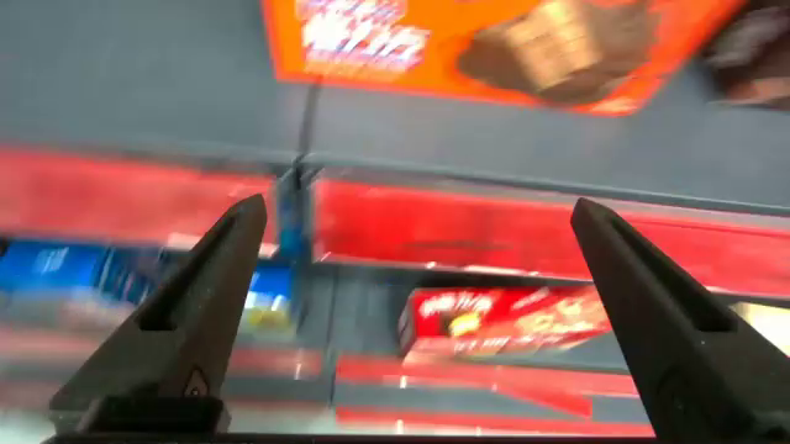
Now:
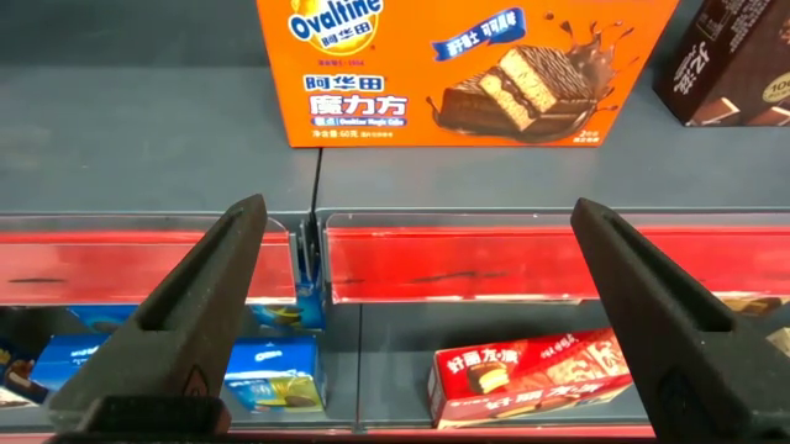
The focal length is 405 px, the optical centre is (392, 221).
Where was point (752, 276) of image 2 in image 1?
[747, 275]
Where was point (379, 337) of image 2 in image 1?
[357, 268]
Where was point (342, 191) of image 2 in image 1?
[336, 133]
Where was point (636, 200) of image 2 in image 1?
[652, 183]
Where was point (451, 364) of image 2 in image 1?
[425, 304]
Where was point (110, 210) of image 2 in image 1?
[63, 130]
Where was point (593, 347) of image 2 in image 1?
[564, 302]
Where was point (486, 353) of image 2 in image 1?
[461, 297]
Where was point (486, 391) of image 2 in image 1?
[456, 334]
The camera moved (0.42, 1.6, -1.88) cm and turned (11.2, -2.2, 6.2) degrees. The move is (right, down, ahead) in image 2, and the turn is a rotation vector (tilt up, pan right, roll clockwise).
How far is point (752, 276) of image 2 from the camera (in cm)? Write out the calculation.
Match in image 1: (747, 275)
Lens distortion: small
Corrected for the turn = (747, 275) rotated by (-11.2, 2.2, -6.2) degrees = (798, 319)
Parallax in x = 798 - 752 = 46 px
Pixels from centre = 798 - 392 = 406 px
Depth = (focal length * move right - pixels from centre * move ahead) / parallax = (405 * 0.42 - 406 * (-1.88)) / 46 = (170.1 - (-763.28)) / 46 = 933.38 / 46 = 20.3 cm
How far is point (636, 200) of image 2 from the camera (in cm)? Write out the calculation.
Match in image 1: (652, 183)
Lens distortion: small
Corrected for the turn = (652, 183) rotated by (-11.2, 2.2, -6.2) degrees = (671, 233)
Parallax in x = 671 - 636 = 35 px
Pixels from centre = 671 - 392 = 279 px
Depth = (focal length * move right - pixels from centre * move ahead) / parallax = (405 * 0.42 - 279 * (-1.88)) / 35 = (170.1 - (-524.52)) / 35 = 694.62 / 35 = 19.8 cm
